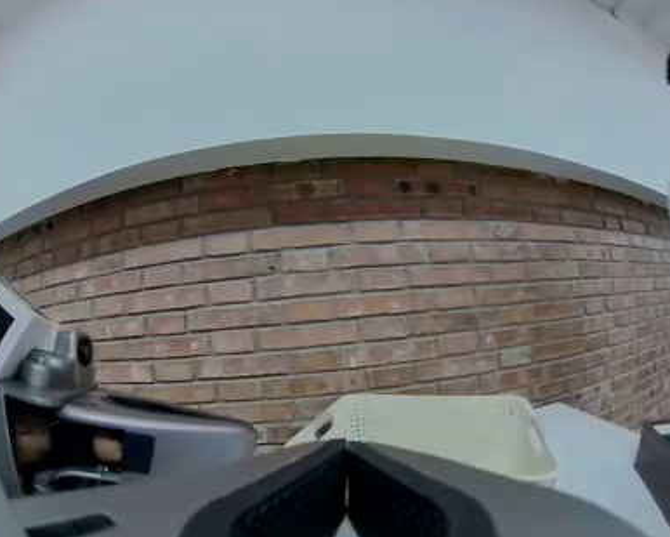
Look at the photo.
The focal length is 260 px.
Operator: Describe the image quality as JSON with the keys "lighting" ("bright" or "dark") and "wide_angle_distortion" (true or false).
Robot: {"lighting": "bright", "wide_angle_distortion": true}
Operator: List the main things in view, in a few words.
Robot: Brick wall, cream basket, white surface, dark box, gripper parts
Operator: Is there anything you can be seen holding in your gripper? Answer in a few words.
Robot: No, nothing visible
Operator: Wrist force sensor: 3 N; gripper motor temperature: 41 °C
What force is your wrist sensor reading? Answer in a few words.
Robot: 3 N
Operator: At what distance from the camera does the spot at pixel [564, 183] appear? Round it. Tell me briefly.
Robot: Roughly 67 cm.
